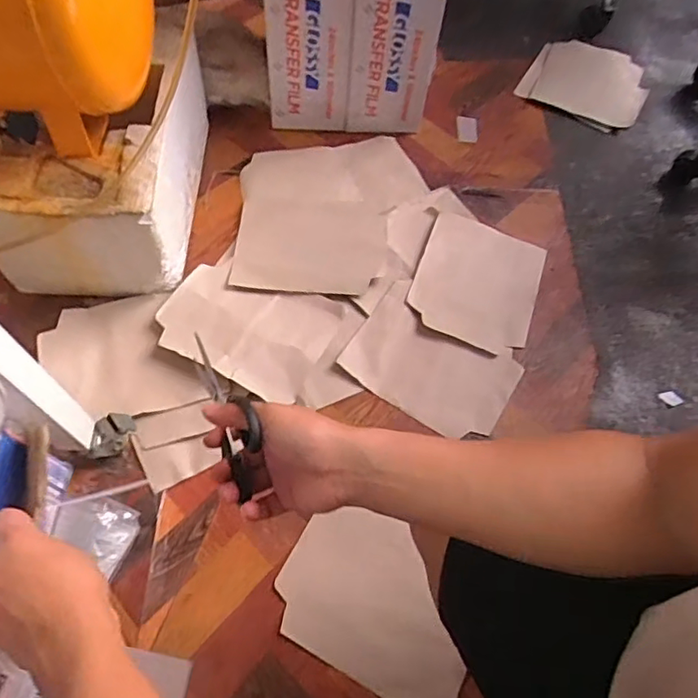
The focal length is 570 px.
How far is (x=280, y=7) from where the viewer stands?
974 millimetres

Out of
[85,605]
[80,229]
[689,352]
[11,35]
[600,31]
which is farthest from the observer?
[600,31]

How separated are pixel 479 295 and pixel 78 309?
683 mm

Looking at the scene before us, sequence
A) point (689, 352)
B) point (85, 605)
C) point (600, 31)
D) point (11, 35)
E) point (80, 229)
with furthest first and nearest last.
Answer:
point (600, 31)
point (689, 352)
point (80, 229)
point (11, 35)
point (85, 605)

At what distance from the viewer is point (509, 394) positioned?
3.052ft

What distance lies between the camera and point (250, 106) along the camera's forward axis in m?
1.200

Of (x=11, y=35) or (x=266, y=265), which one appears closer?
(x=11, y=35)

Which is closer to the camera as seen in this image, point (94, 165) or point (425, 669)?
point (425, 669)

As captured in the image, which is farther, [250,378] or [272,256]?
[272,256]

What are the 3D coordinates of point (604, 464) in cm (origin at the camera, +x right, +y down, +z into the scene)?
(17.8, 8.0, 39.5)

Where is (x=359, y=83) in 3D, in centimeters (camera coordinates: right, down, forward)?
(2.1, -51.7, 110.6)

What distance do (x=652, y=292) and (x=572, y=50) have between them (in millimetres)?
651

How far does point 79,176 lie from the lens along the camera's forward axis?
0.810m

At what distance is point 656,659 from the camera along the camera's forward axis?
13.73 inches

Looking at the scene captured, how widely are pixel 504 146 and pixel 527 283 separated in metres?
0.364

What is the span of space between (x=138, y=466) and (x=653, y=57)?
1488 millimetres

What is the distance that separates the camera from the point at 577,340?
3.221ft

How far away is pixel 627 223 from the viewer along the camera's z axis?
3.735 ft

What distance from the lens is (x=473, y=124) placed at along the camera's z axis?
1237 millimetres

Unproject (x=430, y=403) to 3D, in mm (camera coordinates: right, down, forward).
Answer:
(131, 87, 913)

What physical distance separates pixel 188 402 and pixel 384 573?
386 millimetres

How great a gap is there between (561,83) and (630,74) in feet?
0.576

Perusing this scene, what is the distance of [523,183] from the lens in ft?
3.847
